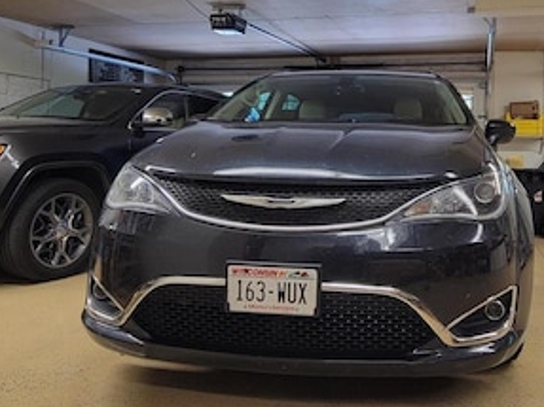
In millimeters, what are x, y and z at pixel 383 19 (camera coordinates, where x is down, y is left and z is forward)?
(-2060, -1256, 5501)

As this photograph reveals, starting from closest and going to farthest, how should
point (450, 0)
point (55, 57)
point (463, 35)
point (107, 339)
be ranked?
point (107, 339), point (450, 0), point (463, 35), point (55, 57)

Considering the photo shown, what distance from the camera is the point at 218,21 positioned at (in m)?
5.30

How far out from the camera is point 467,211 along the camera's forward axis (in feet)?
5.09

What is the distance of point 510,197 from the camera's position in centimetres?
170

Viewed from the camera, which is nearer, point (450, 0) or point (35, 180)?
point (35, 180)

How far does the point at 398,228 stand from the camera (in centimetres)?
152

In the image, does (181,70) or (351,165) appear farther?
(181,70)

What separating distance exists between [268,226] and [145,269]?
395mm

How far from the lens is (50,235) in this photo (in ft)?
12.6

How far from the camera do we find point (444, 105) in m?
2.42

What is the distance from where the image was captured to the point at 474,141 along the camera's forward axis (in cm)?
191

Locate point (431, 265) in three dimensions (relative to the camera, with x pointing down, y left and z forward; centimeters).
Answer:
(17, -46, 148)

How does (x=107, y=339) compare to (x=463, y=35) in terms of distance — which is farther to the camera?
(x=463, y=35)

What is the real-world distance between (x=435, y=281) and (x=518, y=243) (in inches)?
15.0

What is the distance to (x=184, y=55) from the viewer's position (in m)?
8.57

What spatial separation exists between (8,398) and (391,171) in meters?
1.59

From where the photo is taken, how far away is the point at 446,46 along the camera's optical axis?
6.81 meters

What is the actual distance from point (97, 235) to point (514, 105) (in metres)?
6.37

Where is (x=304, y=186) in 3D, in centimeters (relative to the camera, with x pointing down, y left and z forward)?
(-6, -11, 163)

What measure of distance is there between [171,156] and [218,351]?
68 cm

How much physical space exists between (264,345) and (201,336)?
0.65ft

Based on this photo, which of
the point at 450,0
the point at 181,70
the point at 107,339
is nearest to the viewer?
the point at 107,339
